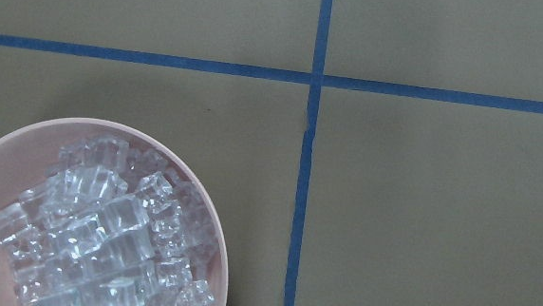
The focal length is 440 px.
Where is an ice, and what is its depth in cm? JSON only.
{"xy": [5, 222], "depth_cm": 32.9}
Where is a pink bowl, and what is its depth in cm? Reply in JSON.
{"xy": [17, 160], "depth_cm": 31.3}
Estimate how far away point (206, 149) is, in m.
0.380
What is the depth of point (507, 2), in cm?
38.4
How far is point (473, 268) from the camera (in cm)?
36.6
